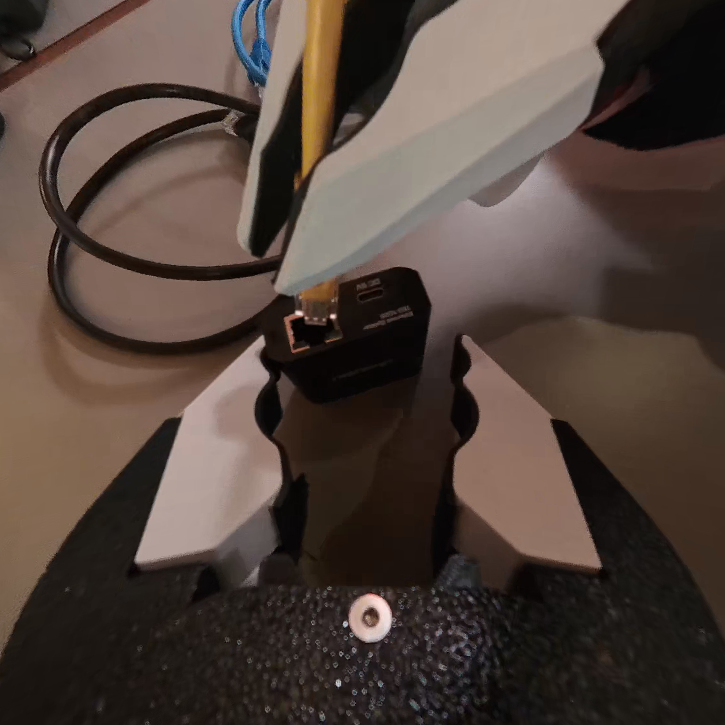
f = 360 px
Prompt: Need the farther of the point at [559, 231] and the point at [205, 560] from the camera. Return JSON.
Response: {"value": "point at [559, 231]"}

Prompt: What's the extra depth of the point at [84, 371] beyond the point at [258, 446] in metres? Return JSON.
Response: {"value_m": 0.090}

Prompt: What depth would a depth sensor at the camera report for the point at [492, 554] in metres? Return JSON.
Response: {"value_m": 0.065}

